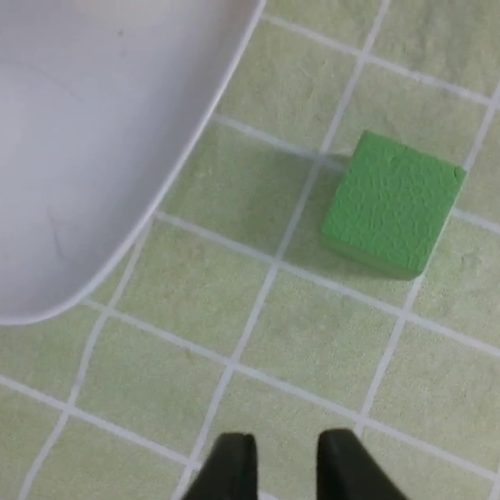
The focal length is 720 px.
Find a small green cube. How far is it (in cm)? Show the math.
Pixel: (399, 188)
Edges: (339, 184), (441, 228)
Size in the image = sqrt((441 - 339)^2 + (228 - 184)^2) = 111 px
True size ≈ 3.4 cm
Depth = focal length * true size / size in the image = 720 * 3.4 / 111 = 22.1 cm
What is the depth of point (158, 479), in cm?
25.7
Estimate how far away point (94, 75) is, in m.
0.266
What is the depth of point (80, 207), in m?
0.261
